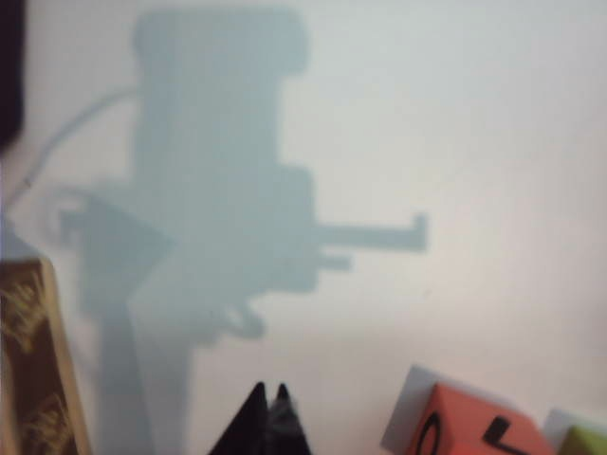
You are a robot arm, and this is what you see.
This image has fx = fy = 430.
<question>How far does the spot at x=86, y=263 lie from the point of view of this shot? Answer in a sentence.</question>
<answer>That's 24.1 centimetres.</answer>
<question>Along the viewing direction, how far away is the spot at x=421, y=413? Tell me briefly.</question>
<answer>Around 22.6 centimetres.</answer>
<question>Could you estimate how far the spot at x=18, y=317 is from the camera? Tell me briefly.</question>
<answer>Estimated at 22.0 centimetres.</answer>
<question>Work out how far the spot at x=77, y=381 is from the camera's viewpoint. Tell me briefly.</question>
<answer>About 25.3 centimetres from the camera.</answer>
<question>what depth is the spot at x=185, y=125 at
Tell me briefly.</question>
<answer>Roughly 22.4 centimetres from the viewpoint.</answer>
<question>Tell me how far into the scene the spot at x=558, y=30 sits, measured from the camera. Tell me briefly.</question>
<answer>Around 19.5 centimetres.</answer>
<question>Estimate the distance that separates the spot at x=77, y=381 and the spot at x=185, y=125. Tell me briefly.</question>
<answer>Looks like 16.3 centimetres.</answer>
